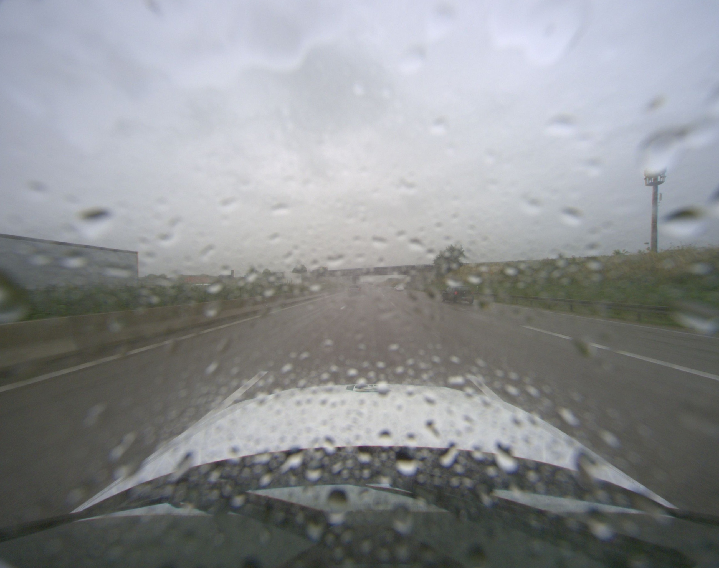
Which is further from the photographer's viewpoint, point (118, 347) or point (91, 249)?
point (91, 249)

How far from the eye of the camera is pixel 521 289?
27.0 meters

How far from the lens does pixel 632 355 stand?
560 cm

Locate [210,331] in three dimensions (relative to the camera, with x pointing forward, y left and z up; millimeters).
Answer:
(9073, 5210, -1621)

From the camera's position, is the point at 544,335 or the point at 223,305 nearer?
the point at 544,335

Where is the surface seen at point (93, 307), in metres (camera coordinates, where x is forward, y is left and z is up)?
(7.12, 7.19, -0.65)

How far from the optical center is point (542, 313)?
13.5 m

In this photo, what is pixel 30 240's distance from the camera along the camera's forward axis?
14.7 meters

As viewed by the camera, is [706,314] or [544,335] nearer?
[544,335]

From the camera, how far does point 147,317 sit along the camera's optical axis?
325 inches

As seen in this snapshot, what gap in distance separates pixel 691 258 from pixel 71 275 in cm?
3635

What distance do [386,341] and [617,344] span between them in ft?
18.8

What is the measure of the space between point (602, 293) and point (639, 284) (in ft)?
6.19

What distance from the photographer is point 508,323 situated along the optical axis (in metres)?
10.2

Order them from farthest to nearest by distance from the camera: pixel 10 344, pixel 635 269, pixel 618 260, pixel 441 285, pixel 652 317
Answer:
pixel 441 285 → pixel 618 260 → pixel 635 269 → pixel 652 317 → pixel 10 344

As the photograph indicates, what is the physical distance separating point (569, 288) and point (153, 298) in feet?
85.7

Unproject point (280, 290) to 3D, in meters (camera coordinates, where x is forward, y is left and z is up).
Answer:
(21.78, 6.80, -0.66)

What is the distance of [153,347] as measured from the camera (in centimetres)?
683

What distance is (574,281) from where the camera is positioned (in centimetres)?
2167

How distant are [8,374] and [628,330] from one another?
50.5ft

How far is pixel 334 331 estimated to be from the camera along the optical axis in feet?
29.5

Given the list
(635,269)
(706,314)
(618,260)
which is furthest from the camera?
(618,260)

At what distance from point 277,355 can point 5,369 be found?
4.74 meters
